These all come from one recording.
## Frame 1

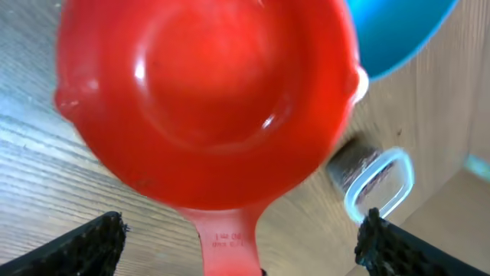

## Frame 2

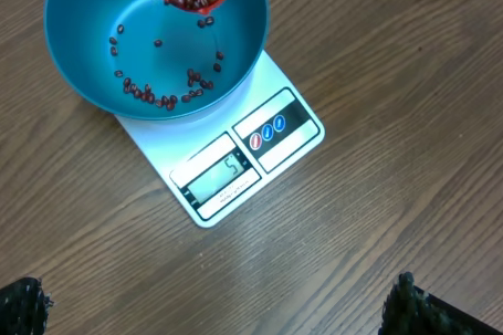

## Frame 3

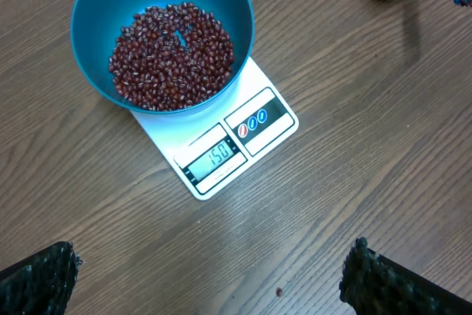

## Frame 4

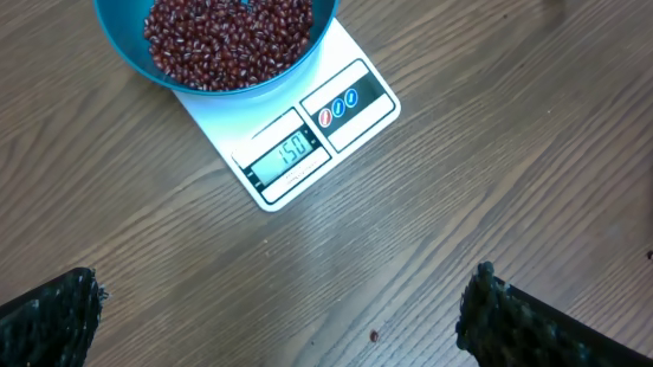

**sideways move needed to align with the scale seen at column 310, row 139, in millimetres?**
right by 19 millimetres

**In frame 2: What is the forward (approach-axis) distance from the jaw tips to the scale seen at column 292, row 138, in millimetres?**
252 millimetres

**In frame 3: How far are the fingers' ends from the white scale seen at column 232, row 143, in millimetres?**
242 millimetres

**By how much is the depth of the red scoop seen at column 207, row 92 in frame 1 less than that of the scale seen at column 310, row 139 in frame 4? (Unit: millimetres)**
128 millimetres

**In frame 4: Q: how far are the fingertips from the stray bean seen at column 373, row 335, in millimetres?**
272 millimetres

